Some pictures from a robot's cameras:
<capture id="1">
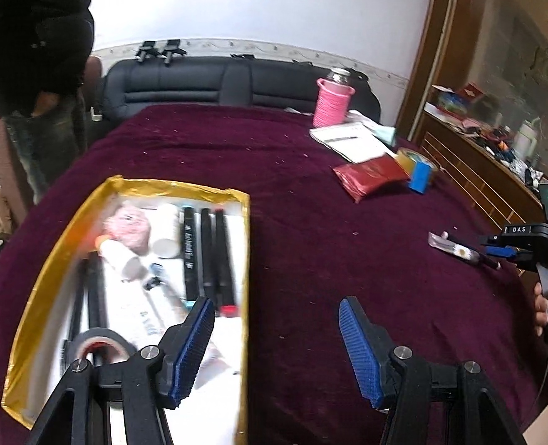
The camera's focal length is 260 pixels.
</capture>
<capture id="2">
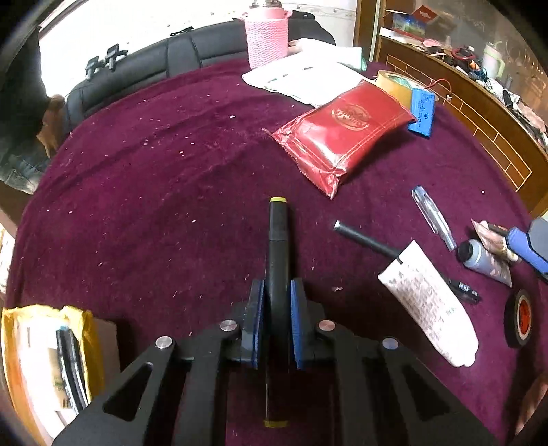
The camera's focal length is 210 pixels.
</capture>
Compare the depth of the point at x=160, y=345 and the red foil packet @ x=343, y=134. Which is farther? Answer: the red foil packet @ x=343, y=134
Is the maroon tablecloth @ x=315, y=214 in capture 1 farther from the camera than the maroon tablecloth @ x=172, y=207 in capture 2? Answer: yes
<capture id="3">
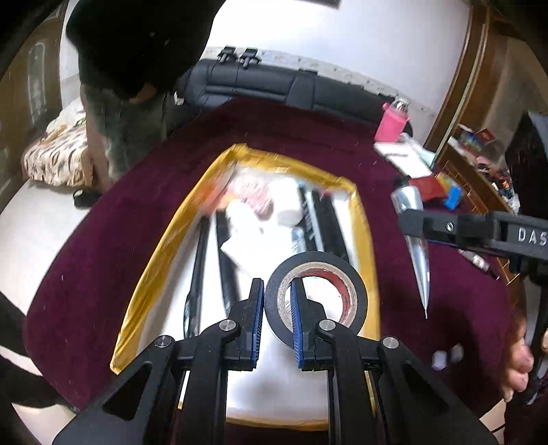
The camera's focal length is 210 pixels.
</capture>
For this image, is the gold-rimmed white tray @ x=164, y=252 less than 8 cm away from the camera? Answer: no
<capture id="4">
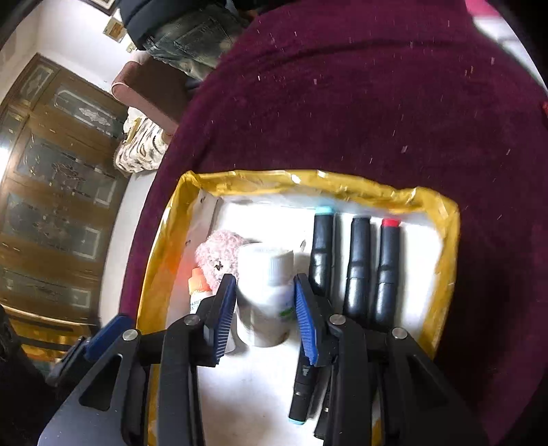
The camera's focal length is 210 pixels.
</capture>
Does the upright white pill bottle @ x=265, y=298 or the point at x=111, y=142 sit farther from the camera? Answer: the point at x=111, y=142
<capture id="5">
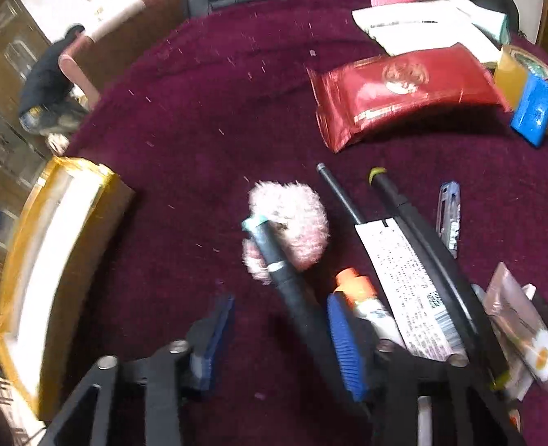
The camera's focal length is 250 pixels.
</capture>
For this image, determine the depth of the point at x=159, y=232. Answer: roughly 19.5 cm
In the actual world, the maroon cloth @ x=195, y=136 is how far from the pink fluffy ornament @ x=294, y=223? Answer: roughly 16.5 cm
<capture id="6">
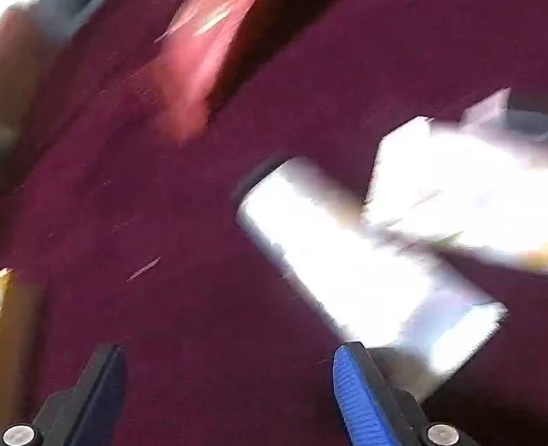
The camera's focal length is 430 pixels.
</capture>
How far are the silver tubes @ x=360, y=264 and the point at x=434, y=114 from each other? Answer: roughly 6.0 cm
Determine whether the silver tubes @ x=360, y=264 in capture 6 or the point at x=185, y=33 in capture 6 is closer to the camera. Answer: the silver tubes @ x=360, y=264 in capture 6
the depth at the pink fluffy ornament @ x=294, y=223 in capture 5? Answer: roughly 12.5 cm
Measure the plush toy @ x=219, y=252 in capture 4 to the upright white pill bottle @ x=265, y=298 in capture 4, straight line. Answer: roughly 5.6 cm
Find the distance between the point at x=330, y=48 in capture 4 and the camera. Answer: roughly 18.9 cm
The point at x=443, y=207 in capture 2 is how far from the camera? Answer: roughly 15.6 cm
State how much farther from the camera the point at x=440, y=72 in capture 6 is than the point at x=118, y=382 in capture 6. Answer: roughly 4.9 cm
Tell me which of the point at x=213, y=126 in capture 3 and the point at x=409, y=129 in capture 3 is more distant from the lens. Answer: the point at x=409, y=129 in capture 3
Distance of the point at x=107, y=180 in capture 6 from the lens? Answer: roughly 30.0 cm
